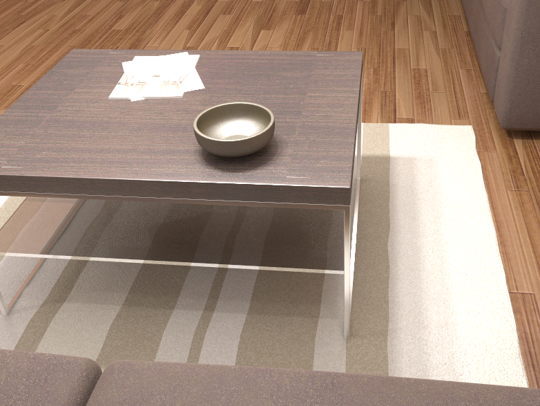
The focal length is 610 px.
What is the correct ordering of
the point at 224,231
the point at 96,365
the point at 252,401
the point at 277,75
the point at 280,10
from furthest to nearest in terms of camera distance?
the point at 280,10
the point at 277,75
the point at 224,231
the point at 96,365
the point at 252,401

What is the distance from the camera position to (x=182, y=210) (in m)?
1.96

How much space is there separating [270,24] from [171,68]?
80.8 inches

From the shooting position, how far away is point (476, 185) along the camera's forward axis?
2.41m

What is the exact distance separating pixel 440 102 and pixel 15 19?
3116mm

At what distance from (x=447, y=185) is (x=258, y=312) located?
38.4 inches

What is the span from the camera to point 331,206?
1.55 m

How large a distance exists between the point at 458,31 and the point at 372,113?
3.97 ft

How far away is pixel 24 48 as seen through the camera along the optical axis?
155 inches

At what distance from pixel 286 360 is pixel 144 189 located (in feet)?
2.11

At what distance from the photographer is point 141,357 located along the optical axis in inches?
72.4

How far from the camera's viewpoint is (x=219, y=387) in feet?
3.49

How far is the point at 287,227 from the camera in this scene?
1.86 metres

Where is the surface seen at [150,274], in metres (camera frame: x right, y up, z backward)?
(-0.41, -0.24, -2.13)

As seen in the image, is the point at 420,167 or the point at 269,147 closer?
the point at 269,147

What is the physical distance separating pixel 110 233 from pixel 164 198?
36cm

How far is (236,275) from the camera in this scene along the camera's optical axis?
2090 millimetres

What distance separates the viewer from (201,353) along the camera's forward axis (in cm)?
183

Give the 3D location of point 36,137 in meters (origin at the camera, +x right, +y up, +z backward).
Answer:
(-0.68, 0.19, -1.82)

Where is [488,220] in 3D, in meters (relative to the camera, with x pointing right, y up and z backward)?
(0.80, -0.07, -2.23)

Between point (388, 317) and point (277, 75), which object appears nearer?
point (388, 317)

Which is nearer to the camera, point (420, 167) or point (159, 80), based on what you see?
point (159, 80)

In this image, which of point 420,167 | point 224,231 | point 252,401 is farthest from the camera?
point 420,167
